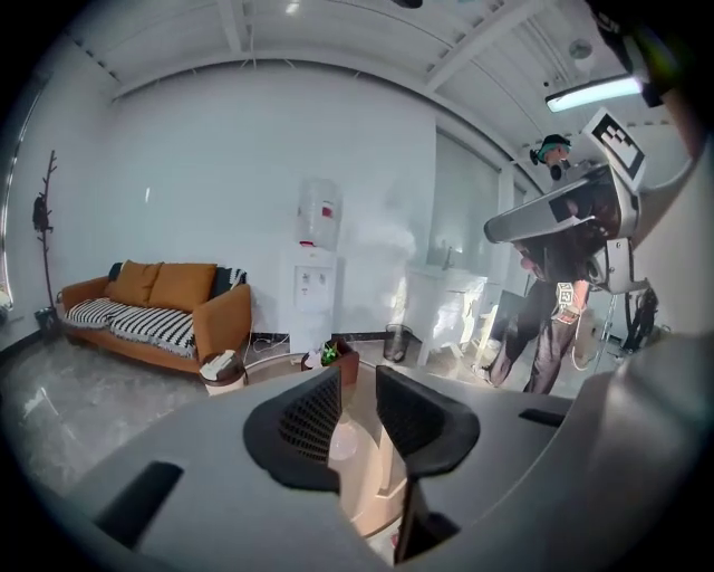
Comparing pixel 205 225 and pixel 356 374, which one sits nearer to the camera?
pixel 356 374

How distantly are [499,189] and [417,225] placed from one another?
77.21 inches

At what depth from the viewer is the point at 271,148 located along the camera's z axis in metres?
1.066

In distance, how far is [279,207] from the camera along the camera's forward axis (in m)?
1.198

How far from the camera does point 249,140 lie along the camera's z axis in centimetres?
99.2

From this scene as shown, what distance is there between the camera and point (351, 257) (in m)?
1.447

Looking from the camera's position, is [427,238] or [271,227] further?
[427,238]

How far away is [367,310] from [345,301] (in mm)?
241

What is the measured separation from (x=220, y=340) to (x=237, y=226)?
876 millimetres

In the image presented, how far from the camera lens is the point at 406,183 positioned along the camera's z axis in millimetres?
1439

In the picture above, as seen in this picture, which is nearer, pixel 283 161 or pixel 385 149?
pixel 283 161

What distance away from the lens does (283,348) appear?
1333 millimetres

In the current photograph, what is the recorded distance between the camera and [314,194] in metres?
1.017

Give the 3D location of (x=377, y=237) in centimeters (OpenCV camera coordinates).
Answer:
(18.2, -41.1, 147.2)

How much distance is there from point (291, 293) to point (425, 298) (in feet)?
3.435

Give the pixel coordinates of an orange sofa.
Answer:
[156,307]

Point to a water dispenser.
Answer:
[317, 268]

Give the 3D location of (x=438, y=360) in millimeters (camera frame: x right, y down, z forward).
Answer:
(749, 709, 1377)

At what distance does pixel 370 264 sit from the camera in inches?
59.36
